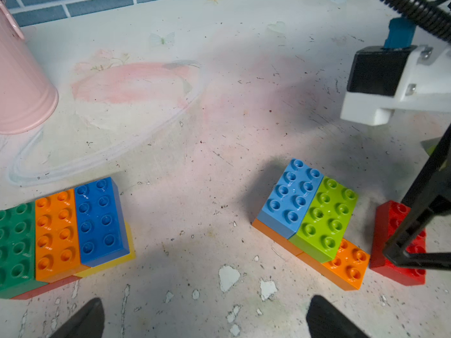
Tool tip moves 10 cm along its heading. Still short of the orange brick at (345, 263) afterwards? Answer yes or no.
no
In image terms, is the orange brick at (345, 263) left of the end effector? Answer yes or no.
no
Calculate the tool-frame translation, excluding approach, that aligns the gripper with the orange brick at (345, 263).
right: 11.7 cm, then down: 5.5 cm
